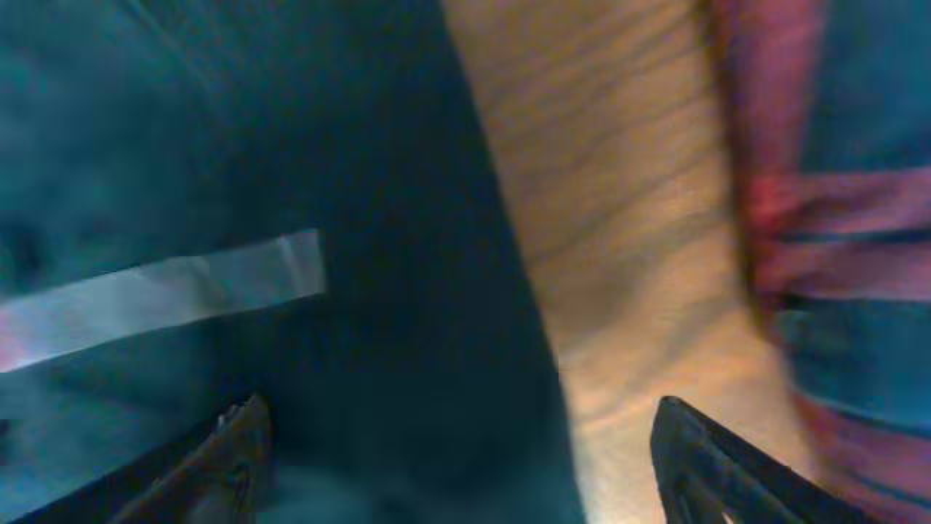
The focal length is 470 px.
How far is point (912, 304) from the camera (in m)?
0.096
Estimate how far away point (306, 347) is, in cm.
12.4
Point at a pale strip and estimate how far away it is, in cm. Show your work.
Position in the image: (160, 303)
Endpoints: (150, 264), (165, 328)
Size in pixels = sqrt((165 - 150)**2 + (328 - 264)**2) = 66 px
True size ~ 1.7 cm
Depth = focal length * true size / size in pixels = 470 * 1.7 / 66 = 12.1 cm
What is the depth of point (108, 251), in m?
0.120
